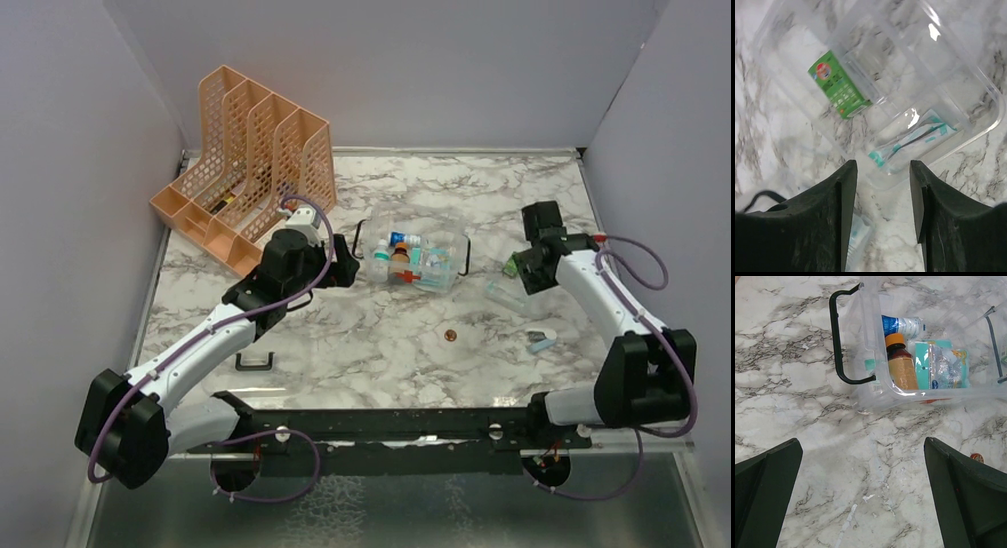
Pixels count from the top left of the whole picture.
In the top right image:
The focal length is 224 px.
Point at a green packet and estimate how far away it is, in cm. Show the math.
Location: (838, 85)
Edges: (817, 60), (858, 112)
Span in pixels = sqrt((858 - 817)^2 + (112 - 60)^2) = 66 px
Real span ≈ 6.1 cm
Depth = focal length * real span / span in pixels = 224 * 6.1 / 66 = 20.7 cm
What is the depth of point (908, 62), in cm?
20.4
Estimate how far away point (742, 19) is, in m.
0.24
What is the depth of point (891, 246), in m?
0.31
